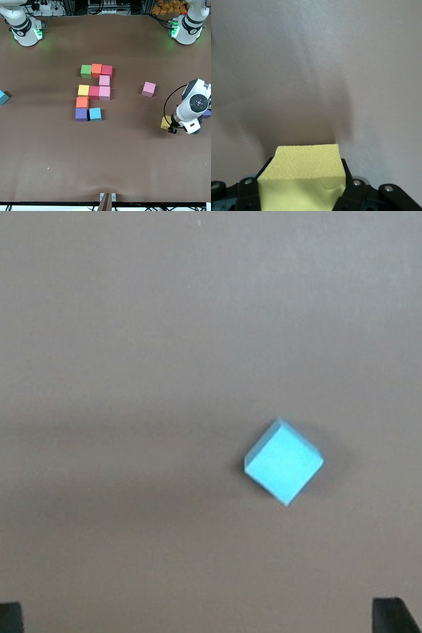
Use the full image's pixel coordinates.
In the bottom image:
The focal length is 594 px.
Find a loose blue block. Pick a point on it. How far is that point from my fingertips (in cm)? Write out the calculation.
Where the fingertips would meet: at (200, 607), depth ≈ 16.4 cm
Loose blue block: at (283, 461), depth ≈ 61.3 cm
Forward = object depth - fingertip depth = 61.3 - 16.4 = 44.9 cm
Right of the fingertips ≈ 5.7 cm
Down from the fingertips ≈ 1.1 cm
Distance = √(forward² + right² + down²) = √(44.9² + 5.7² + 1.1²) = 45.3 cm
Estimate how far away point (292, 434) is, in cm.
61.8
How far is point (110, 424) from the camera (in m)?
0.668
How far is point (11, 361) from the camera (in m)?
0.659
